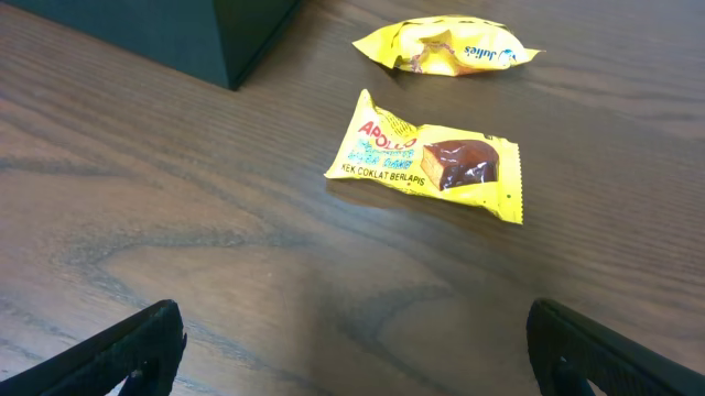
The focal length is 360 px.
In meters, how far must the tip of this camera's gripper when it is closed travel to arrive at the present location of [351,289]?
0.09

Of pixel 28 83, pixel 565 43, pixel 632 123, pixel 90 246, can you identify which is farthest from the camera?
pixel 565 43

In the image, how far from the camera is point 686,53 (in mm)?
320

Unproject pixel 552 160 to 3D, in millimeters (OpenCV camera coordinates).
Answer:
(137, -25, 240)

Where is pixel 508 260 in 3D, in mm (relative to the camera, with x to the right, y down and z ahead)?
(89, 36, 200)

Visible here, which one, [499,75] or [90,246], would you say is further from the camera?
[499,75]

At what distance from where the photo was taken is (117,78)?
0.725 ft

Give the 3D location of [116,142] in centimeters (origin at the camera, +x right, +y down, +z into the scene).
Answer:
(-13.2, -3.1, 20.0)

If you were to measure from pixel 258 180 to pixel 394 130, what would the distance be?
0.267 ft

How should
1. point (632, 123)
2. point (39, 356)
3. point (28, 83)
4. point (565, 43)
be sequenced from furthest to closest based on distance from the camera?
point (565, 43), point (632, 123), point (28, 83), point (39, 356)

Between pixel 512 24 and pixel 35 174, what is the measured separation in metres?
0.35

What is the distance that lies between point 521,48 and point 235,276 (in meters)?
0.23

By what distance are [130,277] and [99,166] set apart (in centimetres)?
6.8

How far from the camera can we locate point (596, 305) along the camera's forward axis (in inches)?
7.67

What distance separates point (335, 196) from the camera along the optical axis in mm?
204

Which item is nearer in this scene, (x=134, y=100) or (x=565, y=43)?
(x=134, y=100)

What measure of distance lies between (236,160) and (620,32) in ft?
1.17

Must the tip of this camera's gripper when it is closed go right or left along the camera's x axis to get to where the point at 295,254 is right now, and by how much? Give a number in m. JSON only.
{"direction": "left", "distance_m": 0.027}

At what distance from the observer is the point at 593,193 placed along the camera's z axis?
231 mm

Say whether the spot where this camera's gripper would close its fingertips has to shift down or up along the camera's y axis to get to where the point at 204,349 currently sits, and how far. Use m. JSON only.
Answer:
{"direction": "down", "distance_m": 0.034}

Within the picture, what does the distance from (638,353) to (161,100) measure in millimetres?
244

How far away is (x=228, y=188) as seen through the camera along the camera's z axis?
19.7cm

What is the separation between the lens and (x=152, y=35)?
0.21 metres

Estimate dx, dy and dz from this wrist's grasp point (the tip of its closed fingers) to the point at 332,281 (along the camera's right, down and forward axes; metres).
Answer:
(-0.008, 0.008, 0.086)

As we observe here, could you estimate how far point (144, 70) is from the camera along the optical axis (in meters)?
0.23

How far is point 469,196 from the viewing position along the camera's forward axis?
7.76 inches
